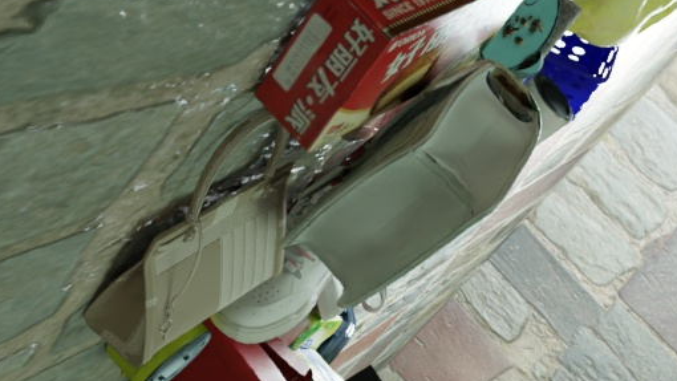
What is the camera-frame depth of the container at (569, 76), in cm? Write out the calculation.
Edge pixels: (616, 46), (557, 112)
Real size parallel to the image plane ≈ 10.1 cm
Size in pixels = √((616 - 557)² + (112 - 46)²) = 89 px
Focal length ≈ 1220 px
Distance = focal length · real size / size in pixels = 1220 · 10.1 / 89 = 138.4 cm
